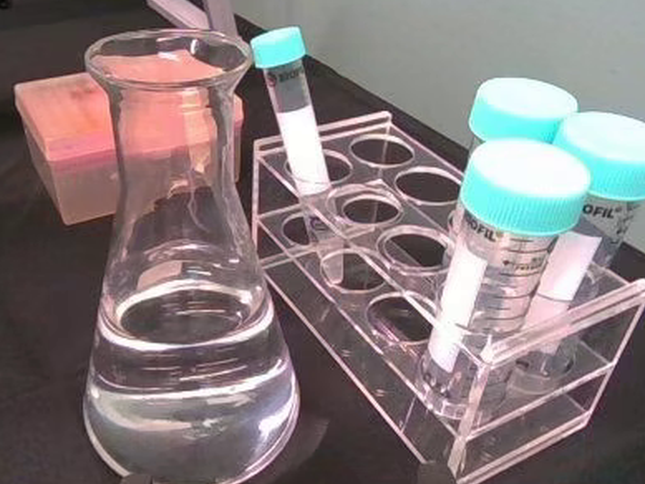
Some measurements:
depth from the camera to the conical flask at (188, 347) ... 205 millimeters.
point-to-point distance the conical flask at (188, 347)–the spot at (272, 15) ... 978 millimeters.
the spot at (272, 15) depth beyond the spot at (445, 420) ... 862 millimeters.
